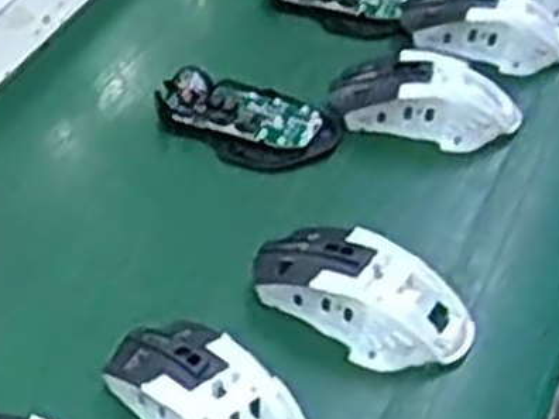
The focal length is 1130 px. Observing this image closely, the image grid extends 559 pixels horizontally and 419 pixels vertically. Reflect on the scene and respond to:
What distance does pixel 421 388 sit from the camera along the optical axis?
56.9 centimetres

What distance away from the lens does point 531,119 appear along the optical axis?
2.388 feet

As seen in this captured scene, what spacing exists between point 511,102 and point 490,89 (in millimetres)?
20

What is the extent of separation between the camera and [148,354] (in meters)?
0.544

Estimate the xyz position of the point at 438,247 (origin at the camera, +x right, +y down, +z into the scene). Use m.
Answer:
(0.086, 0.021, 0.635)

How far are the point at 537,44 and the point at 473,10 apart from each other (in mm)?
47

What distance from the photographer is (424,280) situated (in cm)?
58.8

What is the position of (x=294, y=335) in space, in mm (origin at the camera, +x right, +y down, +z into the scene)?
(7, 66, 593)

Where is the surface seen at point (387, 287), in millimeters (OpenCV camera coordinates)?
(53, 39, 574)

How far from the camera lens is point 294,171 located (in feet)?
2.240

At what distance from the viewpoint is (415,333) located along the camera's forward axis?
0.568m

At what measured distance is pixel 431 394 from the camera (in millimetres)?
567

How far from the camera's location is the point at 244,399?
0.519 m

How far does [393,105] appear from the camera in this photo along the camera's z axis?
699 millimetres

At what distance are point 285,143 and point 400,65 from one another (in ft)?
0.282
